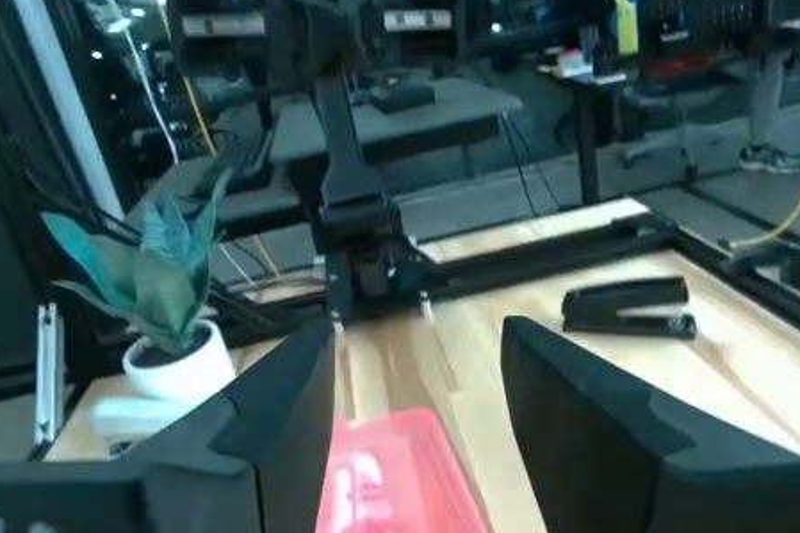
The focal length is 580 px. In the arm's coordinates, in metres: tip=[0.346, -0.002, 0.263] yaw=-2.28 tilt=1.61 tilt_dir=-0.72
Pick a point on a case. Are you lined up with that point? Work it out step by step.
Case: pixel (387, 482)
Going straight down, the gripper lands: below the picture
Gap right in the picture ≈ -0.048 m
Gap up in the picture ≈ 0.266 m
Picture right, in the arm's axes = (cos(yaw), sin(yaw)) = (cos(-2.28), sin(-2.28)) = (-0.651, -0.759)
Picture up, in the arm's axes = (-sin(yaw), cos(yaw)) = (0.759, -0.651)
Move = gap right × picture right + gap up × picture up = -0.048 × (-0.651, -0.759) + 0.266 × (0.759, -0.651) = (0.233, -0.137) m
New position = tip + move = (0.346, -0.002) + (0.233, -0.137) = (0.579, -0.139) m
Length of the move = √(0.233² + (-0.137)²) = 0.270 m
Lined up (within 0.02 m)? 0.270 ≥ 0.02, so no
